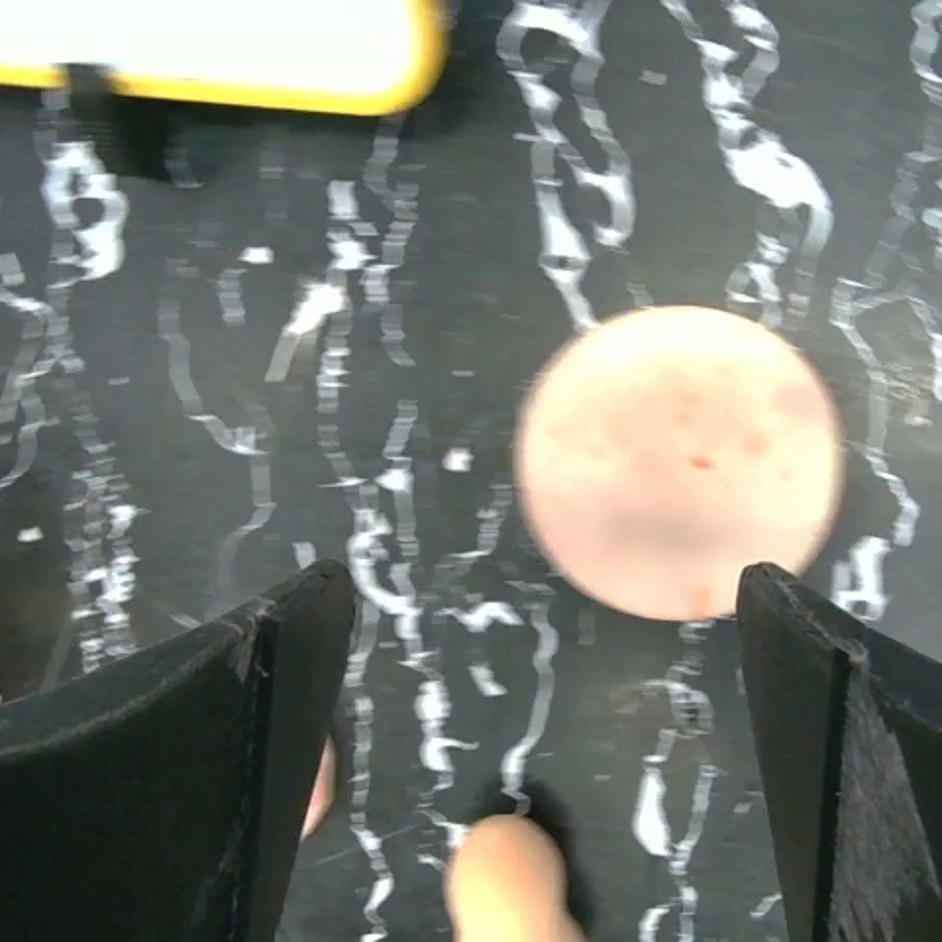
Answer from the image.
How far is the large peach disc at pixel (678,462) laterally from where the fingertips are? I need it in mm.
34 millimetres to the right
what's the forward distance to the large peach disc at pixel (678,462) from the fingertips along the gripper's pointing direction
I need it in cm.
~6.9 centimetres
